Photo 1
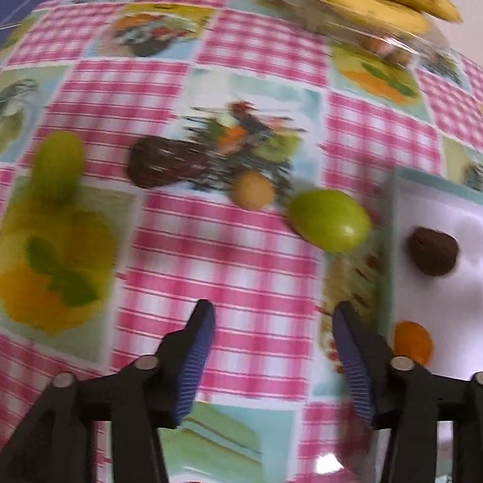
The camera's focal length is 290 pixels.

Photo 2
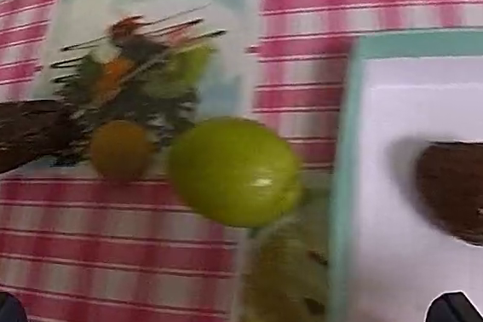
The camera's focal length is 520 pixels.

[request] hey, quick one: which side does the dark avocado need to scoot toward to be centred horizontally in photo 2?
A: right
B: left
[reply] A
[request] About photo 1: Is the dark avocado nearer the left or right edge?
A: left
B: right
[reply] A
